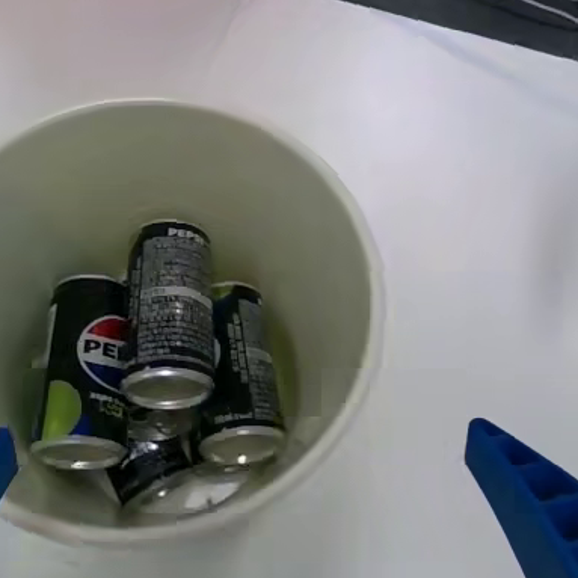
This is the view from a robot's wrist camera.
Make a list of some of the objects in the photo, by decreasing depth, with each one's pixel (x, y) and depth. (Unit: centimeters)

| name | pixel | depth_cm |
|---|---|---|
| black pepsi can | [148, 470] | 35.0 |
| black pepsi can | [243, 424] | 32.6 |
| black pepsi can | [169, 352] | 31.0 |
| black pepsi can | [83, 411] | 31.0 |

